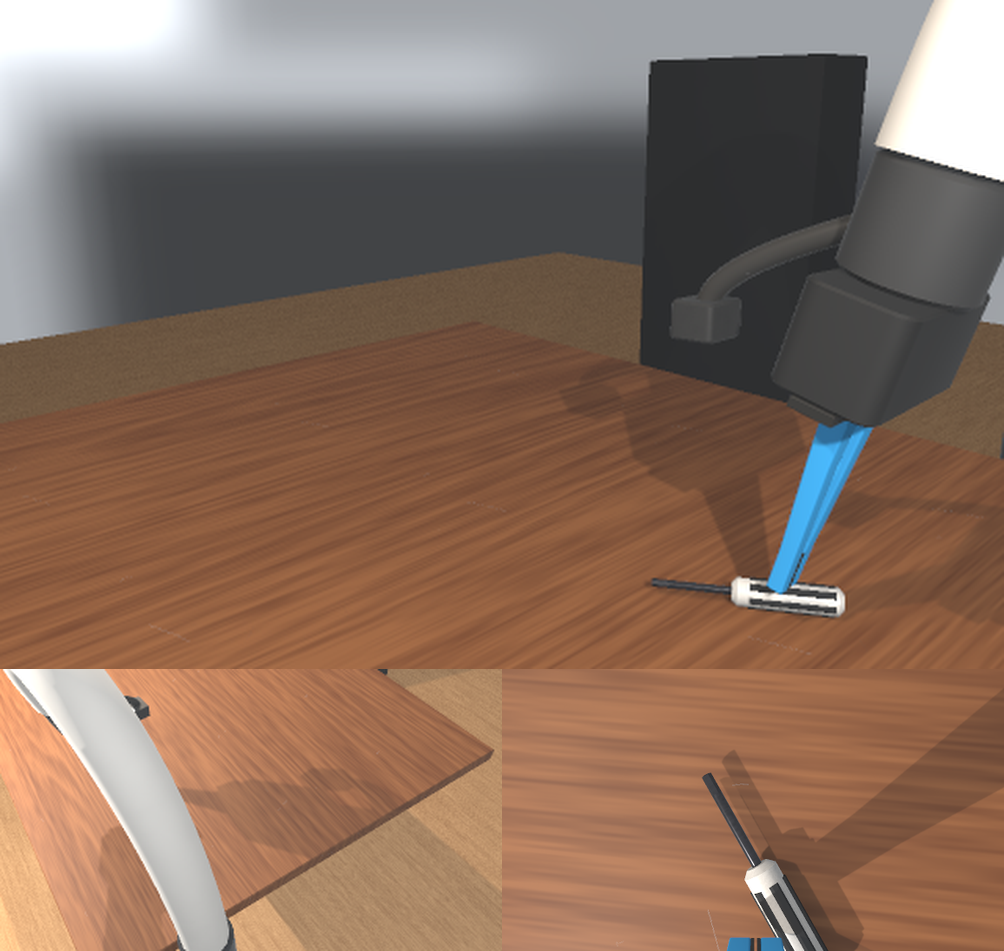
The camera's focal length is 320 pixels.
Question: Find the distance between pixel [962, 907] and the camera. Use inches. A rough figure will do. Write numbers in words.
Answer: Six inches.

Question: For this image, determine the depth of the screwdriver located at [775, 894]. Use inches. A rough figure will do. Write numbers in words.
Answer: Six inches.

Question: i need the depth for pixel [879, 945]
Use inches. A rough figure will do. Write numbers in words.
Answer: Six inches.

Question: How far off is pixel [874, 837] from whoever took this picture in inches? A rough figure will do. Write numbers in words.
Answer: Six inches.

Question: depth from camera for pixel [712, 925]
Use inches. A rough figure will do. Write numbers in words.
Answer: Six inches.

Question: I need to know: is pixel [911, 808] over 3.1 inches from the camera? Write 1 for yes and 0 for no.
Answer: 1

